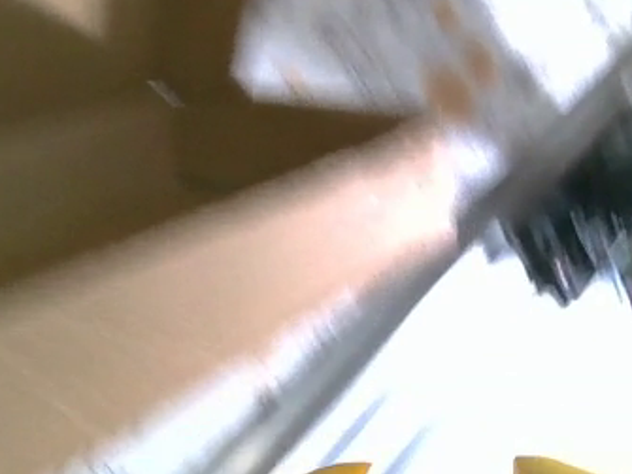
[request] Distance from the surface at [619, 19] to the surface at [629, 78]? Report lengths in metres.
[reply] 0.051 meters or so.
[request] Please report the distance between the lens and the surface at [125, 312]. Report lengths in metres.
[reply] Approximately 0.148 meters.
[request] What's the depth to the surface at [619, 19]? Report lengths in metres.
[reply] Depth: 0.565 meters.
